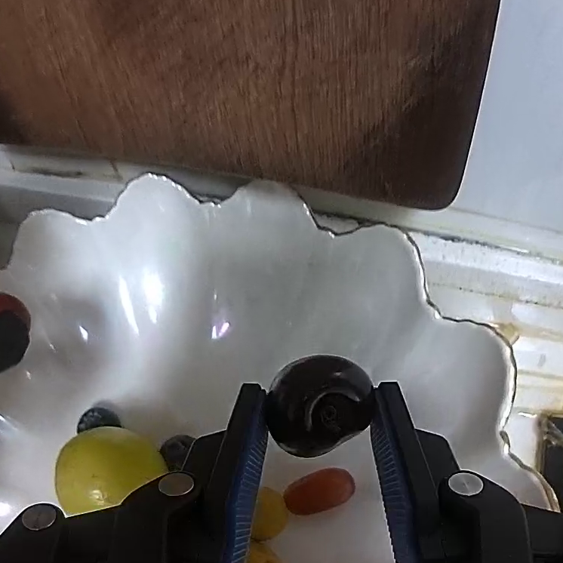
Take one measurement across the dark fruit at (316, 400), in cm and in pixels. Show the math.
Real size: about 2.4 cm
Edges: (293, 362), (342, 442)
Apparent size = sqrt((342 - 293)^2 + (442 - 362)^2) = 94 px
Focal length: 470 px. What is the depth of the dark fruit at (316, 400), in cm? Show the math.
Distance from the camera = focal length * real size / apparent size = 470 * 2.4 / 94 = 12.0 cm
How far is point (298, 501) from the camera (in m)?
0.174
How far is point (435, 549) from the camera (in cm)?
6.7
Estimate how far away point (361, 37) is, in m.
0.120
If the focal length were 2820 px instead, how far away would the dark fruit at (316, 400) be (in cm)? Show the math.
Distance from the camera = focal length * real size / apparent size = 2820 * 2.4 / 94 = 72.0 cm
